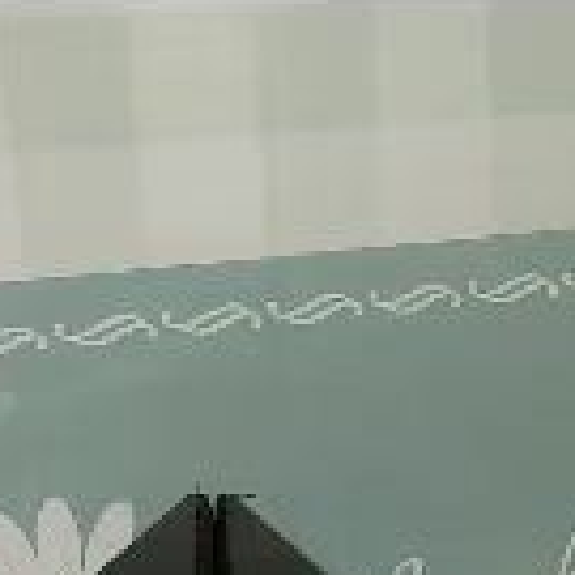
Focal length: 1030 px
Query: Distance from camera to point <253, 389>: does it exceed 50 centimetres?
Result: no
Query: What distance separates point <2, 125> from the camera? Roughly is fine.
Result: The scene depth at point <2, 125> is 32 centimetres.
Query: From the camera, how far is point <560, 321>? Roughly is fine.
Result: From where the picture was taken, point <560, 321> is about 37 centimetres away.
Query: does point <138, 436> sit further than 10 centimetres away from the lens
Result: yes
